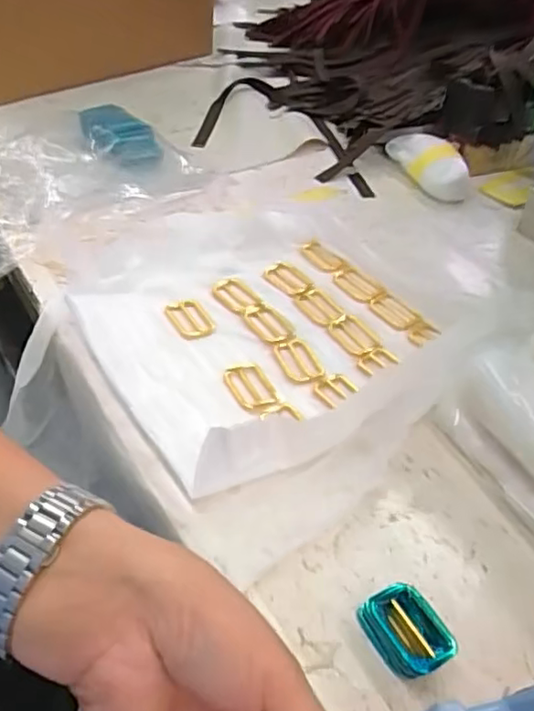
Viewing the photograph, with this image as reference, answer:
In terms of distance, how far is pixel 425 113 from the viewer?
0.745 metres

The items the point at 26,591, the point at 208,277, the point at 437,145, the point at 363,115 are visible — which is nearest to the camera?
the point at 26,591

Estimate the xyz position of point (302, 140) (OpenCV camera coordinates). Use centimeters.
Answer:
(4.3, -26.7, 78.5)

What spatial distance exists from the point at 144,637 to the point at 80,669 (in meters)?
0.027

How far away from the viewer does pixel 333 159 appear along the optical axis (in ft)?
2.438

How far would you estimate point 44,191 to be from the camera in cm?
63.4

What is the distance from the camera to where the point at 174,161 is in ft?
2.291

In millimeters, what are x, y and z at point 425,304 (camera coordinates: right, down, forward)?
(137, -43, 541)

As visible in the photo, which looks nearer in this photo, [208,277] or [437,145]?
[208,277]

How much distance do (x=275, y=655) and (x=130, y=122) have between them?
0.641 metres

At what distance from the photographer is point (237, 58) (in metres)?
0.975

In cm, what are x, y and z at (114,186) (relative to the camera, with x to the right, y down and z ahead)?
(-15.4, -17.0, 63.0)

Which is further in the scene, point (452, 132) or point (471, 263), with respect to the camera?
point (452, 132)

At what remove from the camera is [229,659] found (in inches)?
8.92

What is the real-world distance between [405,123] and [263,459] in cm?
53.0

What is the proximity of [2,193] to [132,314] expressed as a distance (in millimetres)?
243

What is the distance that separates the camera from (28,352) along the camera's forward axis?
482mm

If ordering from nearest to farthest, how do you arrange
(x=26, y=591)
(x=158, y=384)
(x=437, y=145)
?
(x=26, y=591)
(x=158, y=384)
(x=437, y=145)

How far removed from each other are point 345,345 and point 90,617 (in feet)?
1.081

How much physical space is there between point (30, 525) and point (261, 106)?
2.429 ft

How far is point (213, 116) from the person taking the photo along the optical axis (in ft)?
2.728

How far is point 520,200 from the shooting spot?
0.705 meters

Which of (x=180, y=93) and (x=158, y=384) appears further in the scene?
(x=180, y=93)
